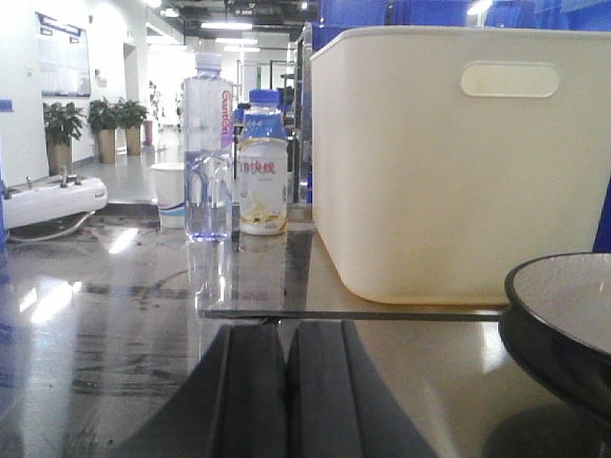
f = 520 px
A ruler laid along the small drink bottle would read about 0.184 metres.
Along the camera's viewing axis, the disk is 0.309 metres out.
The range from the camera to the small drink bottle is 0.645 metres.
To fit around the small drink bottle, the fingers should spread 0.062 metres.
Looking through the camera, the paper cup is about 0.687 metres away.
